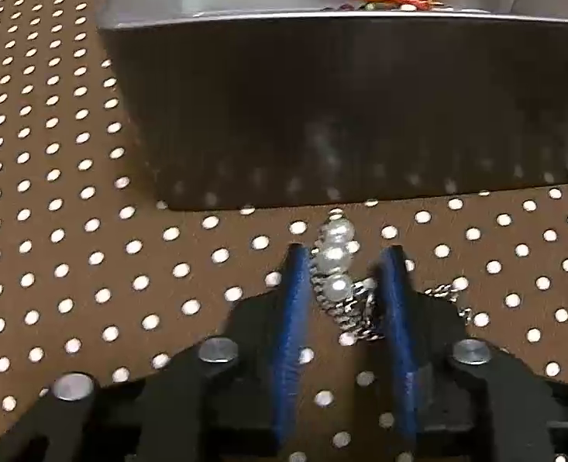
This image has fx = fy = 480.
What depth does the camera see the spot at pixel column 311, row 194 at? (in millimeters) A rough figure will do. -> Roughly 135 mm
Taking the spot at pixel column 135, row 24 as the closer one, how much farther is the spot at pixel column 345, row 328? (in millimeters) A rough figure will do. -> Roughly 41 mm
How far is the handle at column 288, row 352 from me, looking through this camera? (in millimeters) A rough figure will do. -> Not in the image
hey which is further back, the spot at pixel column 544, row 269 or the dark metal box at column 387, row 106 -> The spot at pixel column 544, row 269
